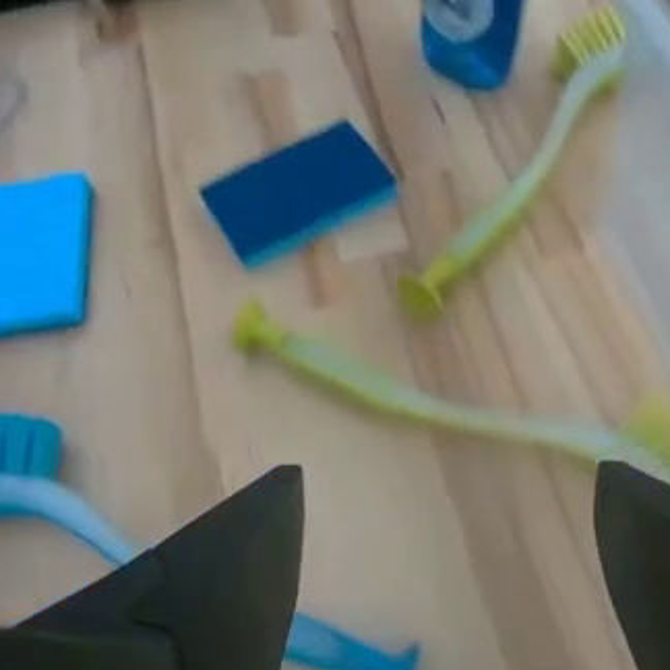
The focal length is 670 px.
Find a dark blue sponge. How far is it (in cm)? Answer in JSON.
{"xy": [321, 183], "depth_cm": 40.5}
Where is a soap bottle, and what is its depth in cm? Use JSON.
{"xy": [486, 44], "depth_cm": 42.2}
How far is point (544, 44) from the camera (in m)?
0.461
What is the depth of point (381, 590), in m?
0.309
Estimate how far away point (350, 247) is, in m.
0.395
